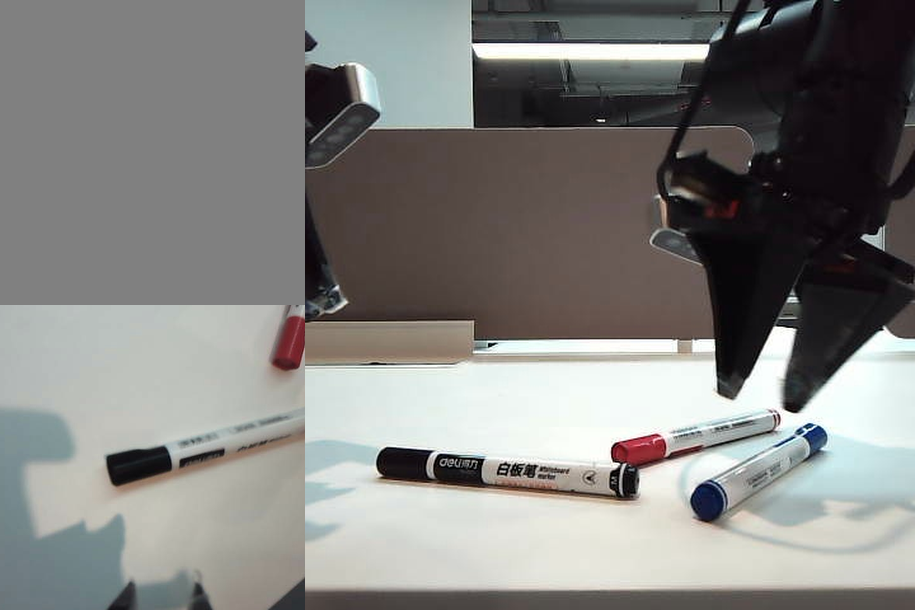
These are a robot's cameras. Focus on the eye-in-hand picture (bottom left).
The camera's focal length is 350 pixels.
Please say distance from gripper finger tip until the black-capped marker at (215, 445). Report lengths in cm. 11.1 cm
